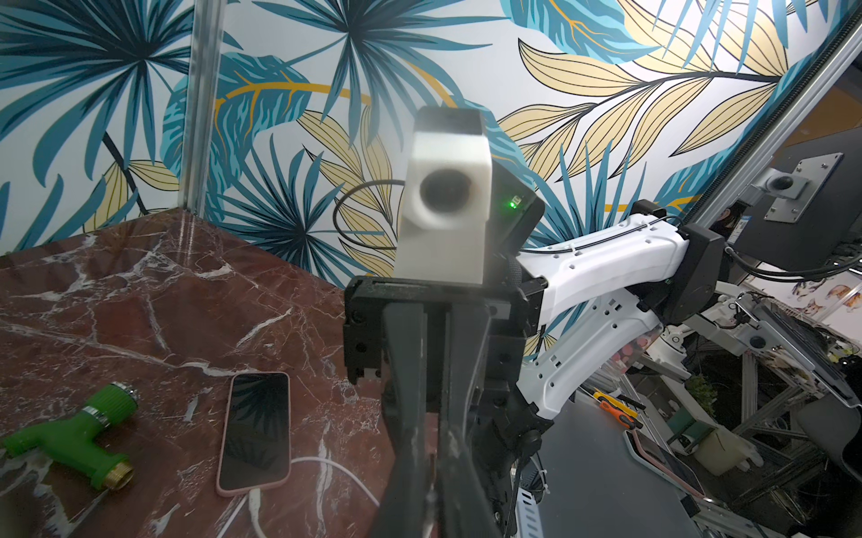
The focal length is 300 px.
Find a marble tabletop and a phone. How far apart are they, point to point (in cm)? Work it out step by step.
Marble tabletop: pixel (141, 303), depth ≈ 45.5 cm
Phone: pixel (254, 432), depth ≈ 38.0 cm
Gap in the image plane ≈ 26.0 cm
Depth gap = 45.5 - 38.0 = 7.5 cm
Straight-line distance = √(gap in the image plane² + depth gap²) = √(26.0² + 7.5²) = 27.1 cm
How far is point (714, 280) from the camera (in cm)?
34.0
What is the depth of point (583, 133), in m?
0.59
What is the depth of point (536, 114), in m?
0.58
